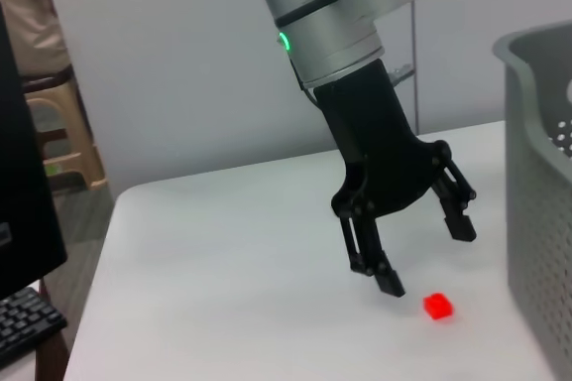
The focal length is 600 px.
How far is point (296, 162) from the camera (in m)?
0.703
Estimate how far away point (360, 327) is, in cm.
44.8
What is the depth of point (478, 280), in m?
0.474
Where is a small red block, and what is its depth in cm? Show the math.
Pixel: (438, 307)
Opposite edges: (431, 294), (444, 318)
Size in the image = √((444 − 431)² + (318 − 294)²) = 27 px
Real size ≈ 2.0 cm
Distance = focal length × real size / size in the image = 600 × 2.0 / 27 = 44.4 cm
